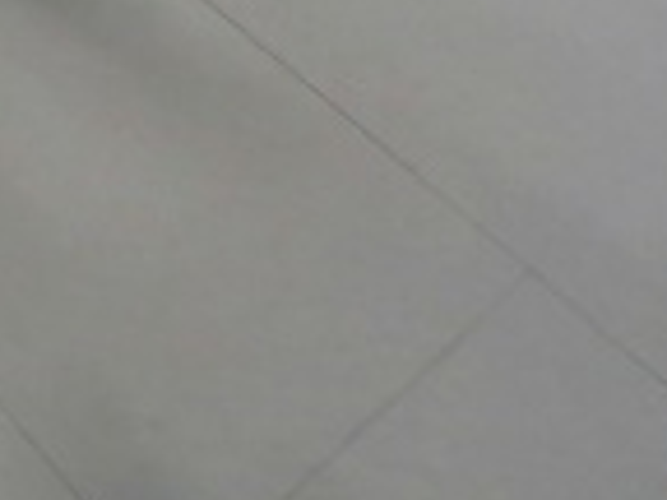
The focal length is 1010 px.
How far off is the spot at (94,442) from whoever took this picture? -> 17.6 cm
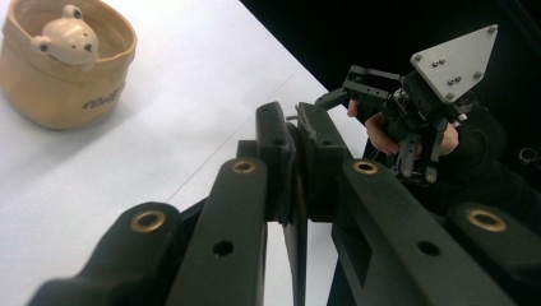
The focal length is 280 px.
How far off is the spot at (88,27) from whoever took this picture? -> 17.0 cm
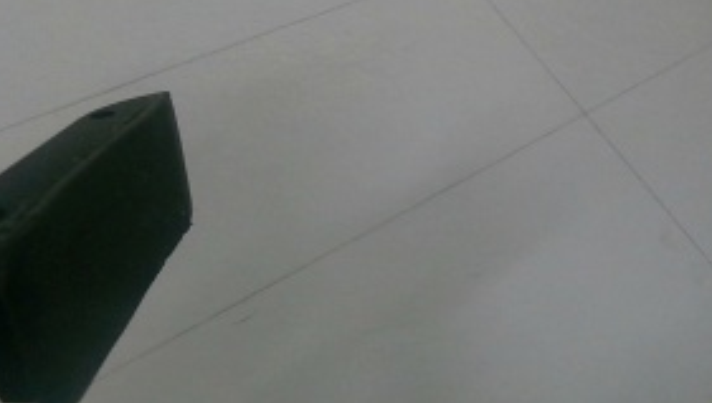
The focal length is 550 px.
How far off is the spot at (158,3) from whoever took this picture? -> 22.4 cm
